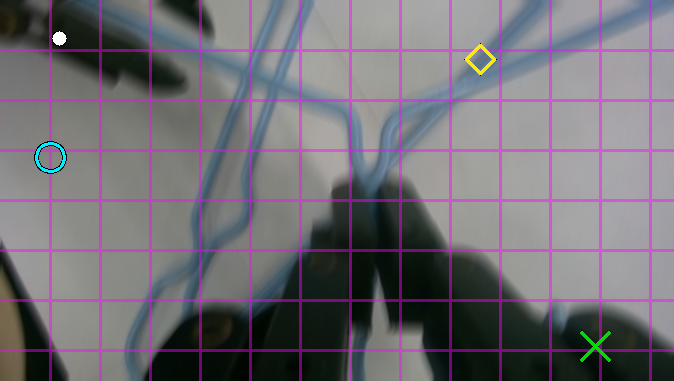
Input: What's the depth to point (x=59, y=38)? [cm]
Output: About 10 centimetres.
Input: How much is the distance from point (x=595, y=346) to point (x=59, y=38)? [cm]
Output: About 15 centimetres.
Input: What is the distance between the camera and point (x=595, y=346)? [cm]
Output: About 5 centimetres.
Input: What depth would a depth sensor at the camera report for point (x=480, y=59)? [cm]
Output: About 17 centimetres.
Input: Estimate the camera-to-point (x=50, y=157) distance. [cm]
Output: About 18 centimetres.
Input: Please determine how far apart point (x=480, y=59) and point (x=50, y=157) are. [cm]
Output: About 23 centimetres.
